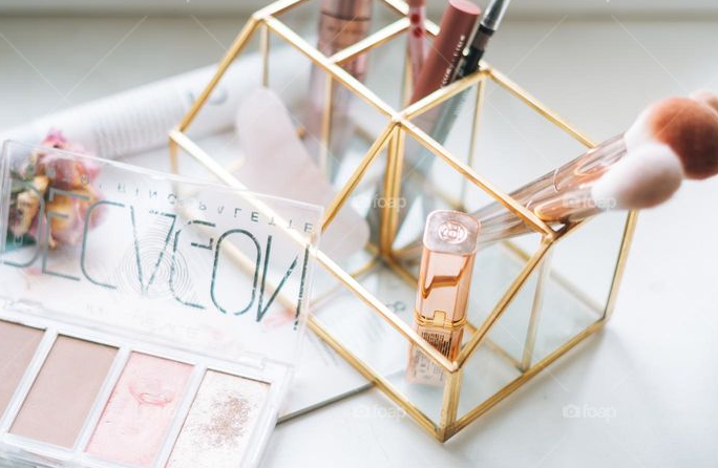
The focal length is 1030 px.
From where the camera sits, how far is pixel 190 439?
0.58 metres

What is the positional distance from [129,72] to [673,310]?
0.44 metres

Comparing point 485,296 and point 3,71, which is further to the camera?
point 3,71

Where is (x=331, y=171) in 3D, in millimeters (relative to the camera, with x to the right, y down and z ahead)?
(-20, -44, 725)

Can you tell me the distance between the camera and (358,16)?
67cm

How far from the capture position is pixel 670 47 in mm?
846

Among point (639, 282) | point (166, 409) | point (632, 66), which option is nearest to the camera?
point (166, 409)

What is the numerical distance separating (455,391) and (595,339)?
0.45 ft

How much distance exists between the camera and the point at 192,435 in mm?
583

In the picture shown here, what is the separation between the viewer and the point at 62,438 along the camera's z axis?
1.90ft

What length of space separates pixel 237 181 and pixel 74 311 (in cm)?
13

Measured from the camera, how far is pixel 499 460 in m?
0.60

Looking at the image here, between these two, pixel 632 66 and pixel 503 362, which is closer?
pixel 503 362

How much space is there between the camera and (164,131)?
0.75 meters

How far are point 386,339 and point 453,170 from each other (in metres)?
0.11

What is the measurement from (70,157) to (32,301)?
3.6 inches

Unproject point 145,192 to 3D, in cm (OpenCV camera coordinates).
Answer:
(-13, -3, 64)

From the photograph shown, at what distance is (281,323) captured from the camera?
2.09 ft

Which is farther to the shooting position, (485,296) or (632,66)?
(632,66)

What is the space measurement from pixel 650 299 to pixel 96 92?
17.1 inches

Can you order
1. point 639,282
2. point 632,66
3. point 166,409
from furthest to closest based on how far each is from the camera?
point 632,66 → point 639,282 → point 166,409

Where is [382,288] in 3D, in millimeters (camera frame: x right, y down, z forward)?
(16, 36, 691)

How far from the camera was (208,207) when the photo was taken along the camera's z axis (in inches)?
25.3
